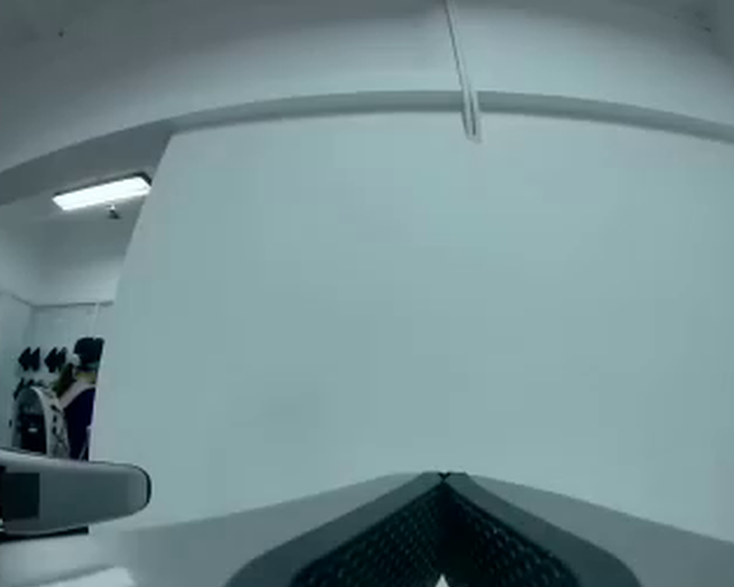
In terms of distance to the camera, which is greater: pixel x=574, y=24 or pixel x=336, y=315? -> Pixel x=574, y=24
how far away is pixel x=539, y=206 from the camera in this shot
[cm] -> 83.5 cm
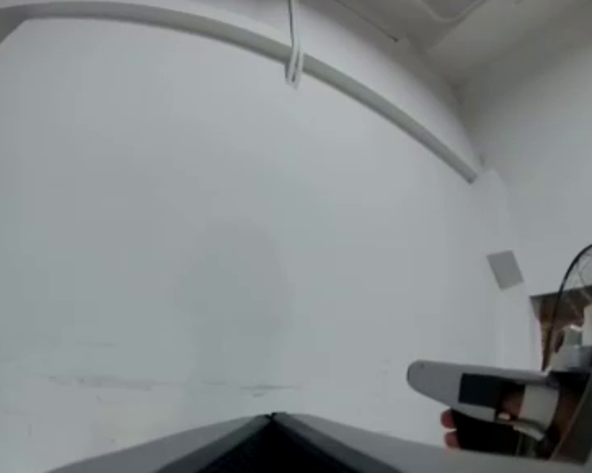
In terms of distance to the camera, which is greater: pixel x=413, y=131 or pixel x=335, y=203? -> Pixel x=413, y=131
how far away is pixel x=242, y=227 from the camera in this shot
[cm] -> 53.7 cm
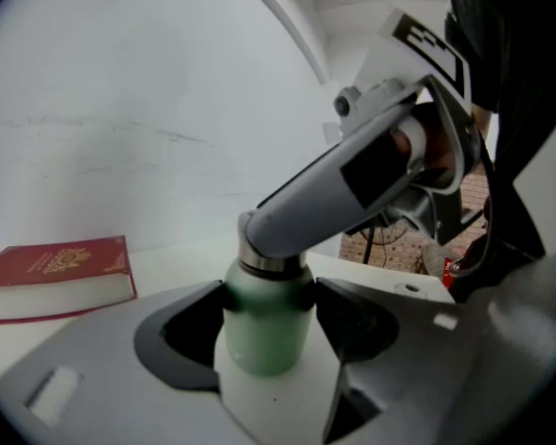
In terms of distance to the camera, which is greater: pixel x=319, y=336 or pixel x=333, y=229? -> Pixel x=319, y=336
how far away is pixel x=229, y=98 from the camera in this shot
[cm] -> 38.3 cm
